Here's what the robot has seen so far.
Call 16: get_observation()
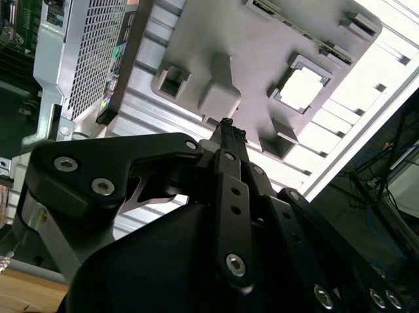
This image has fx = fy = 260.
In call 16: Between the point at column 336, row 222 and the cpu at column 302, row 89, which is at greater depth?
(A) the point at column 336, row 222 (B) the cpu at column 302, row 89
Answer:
A
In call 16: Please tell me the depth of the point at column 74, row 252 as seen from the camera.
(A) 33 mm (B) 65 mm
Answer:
B
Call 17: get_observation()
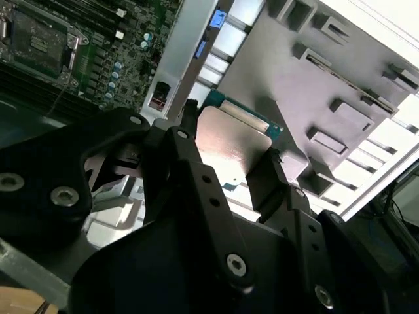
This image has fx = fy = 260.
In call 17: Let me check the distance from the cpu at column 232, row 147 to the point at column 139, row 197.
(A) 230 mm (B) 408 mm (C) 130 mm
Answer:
C
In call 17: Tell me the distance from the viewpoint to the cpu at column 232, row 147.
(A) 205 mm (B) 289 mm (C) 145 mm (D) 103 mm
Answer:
C
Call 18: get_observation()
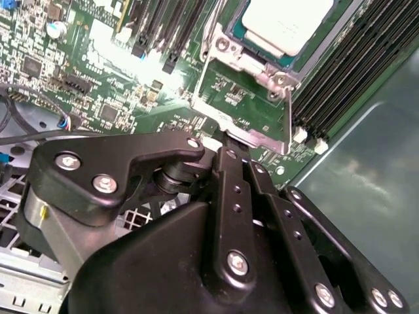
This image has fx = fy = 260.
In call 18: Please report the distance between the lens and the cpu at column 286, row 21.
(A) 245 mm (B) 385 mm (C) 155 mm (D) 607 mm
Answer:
C
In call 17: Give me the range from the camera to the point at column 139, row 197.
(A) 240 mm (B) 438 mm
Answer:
A
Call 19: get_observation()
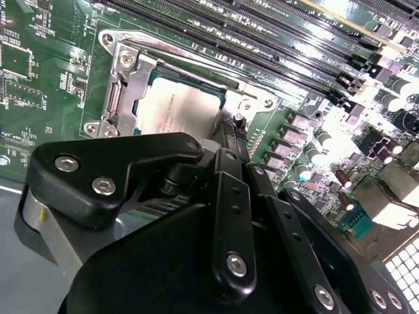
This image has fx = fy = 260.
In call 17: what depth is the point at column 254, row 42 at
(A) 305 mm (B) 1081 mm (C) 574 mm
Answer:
A
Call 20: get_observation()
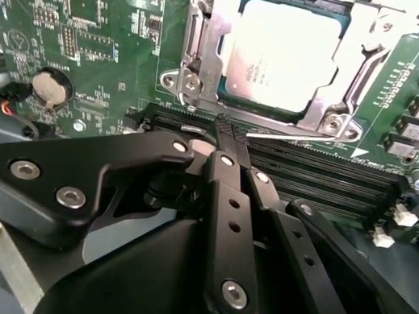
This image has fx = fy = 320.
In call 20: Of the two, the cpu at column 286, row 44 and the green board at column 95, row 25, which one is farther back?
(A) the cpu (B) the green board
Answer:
B
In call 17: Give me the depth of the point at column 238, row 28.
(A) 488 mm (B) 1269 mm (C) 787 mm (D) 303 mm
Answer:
D
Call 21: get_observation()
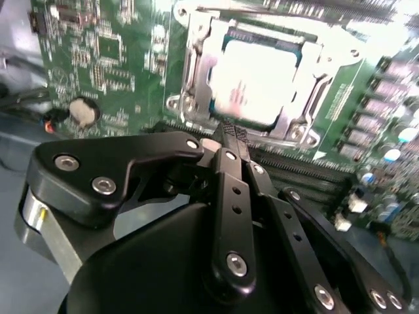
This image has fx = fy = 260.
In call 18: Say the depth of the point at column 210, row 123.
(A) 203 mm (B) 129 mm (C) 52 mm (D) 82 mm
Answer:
A
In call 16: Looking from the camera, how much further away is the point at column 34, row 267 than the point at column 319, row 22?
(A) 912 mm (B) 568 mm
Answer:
B
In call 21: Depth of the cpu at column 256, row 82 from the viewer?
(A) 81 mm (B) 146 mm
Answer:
B
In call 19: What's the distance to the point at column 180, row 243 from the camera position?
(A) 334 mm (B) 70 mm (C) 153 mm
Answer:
B
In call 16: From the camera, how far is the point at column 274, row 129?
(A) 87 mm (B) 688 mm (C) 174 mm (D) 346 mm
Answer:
D
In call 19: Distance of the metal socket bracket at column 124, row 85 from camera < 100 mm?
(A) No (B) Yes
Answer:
A
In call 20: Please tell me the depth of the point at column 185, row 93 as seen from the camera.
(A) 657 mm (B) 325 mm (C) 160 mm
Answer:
C
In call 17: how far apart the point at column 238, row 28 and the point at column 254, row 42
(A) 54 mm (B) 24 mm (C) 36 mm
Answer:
B
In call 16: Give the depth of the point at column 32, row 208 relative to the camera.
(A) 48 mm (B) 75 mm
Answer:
B
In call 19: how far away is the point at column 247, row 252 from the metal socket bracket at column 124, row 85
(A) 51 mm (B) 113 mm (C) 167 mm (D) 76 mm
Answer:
B
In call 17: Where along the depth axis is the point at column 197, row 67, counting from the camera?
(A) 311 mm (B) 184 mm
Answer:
A
